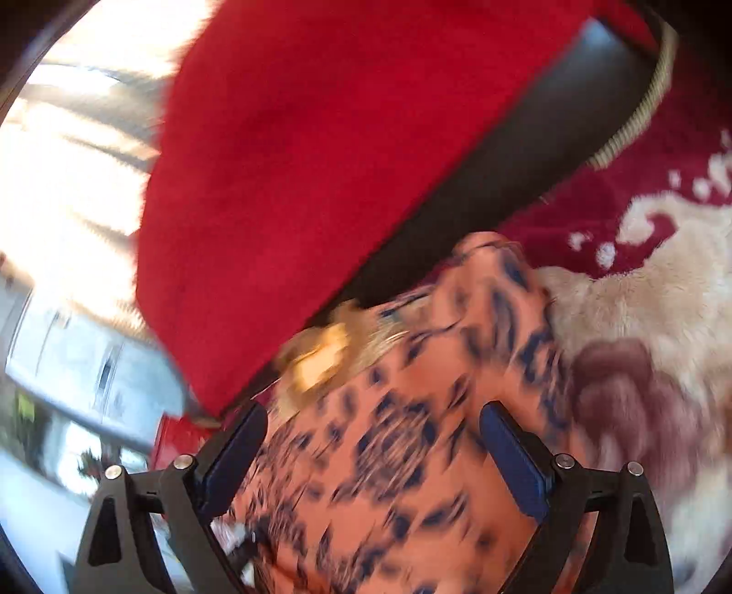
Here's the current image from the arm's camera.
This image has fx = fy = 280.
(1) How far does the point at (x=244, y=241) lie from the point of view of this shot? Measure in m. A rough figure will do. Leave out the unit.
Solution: 0.39
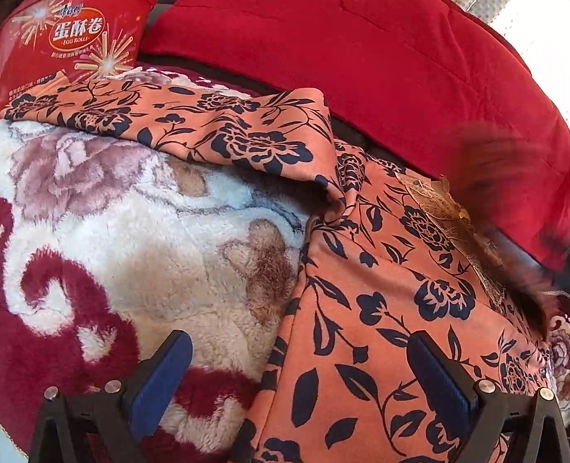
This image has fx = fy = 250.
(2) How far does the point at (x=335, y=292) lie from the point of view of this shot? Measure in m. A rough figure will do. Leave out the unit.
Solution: 0.13
